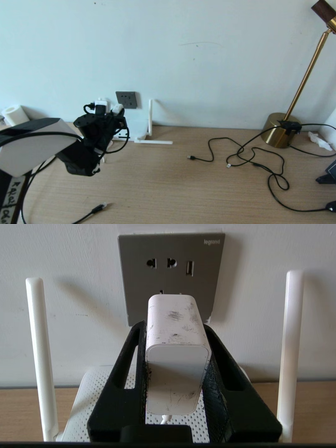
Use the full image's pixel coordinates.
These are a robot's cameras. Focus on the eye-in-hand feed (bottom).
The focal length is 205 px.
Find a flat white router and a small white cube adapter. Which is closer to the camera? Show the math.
Flat white router: at (85, 397), depth ≈ 22.2 cm
Small white cube adapter: at (176, 360), depth ≈ 9.7 cm
Compare the depths: 9.7 < 22.2
Answer: small white cube adapter
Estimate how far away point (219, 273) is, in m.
0.187
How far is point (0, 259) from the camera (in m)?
0.178
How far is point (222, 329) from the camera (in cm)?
22.6
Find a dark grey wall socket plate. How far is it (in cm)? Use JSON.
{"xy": [171, 262], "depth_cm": 17.5}
